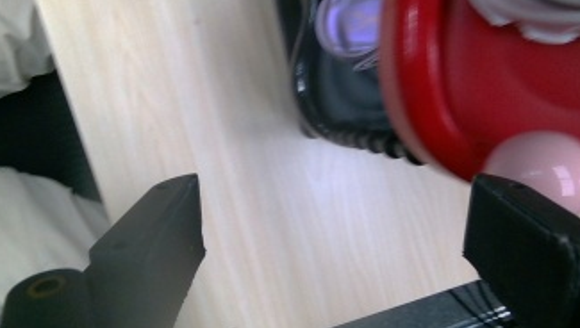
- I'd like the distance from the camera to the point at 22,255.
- 0.478 meters
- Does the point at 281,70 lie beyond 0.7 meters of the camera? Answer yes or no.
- no
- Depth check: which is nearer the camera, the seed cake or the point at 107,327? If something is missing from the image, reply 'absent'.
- absent
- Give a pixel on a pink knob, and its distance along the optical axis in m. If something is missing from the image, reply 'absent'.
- 545,168, 0.106 meters
